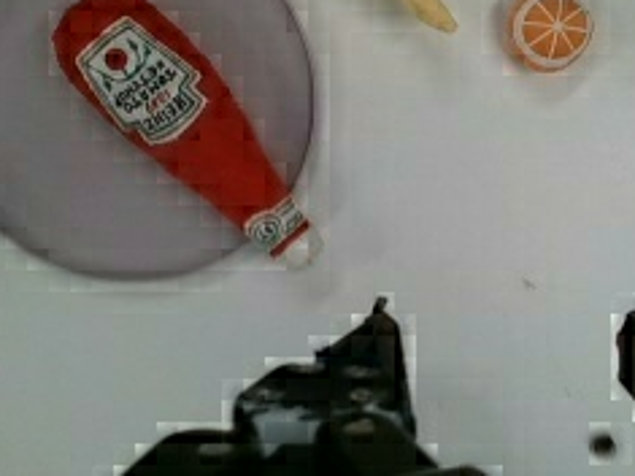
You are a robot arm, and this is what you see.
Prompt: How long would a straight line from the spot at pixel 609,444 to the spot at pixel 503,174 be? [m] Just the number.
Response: 0.190

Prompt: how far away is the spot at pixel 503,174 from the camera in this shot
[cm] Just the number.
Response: 54.0

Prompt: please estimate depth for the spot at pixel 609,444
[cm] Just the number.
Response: 54.7

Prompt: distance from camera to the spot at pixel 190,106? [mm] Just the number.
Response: 493

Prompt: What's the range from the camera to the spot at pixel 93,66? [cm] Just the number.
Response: 49.0

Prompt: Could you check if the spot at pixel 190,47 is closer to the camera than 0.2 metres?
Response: no

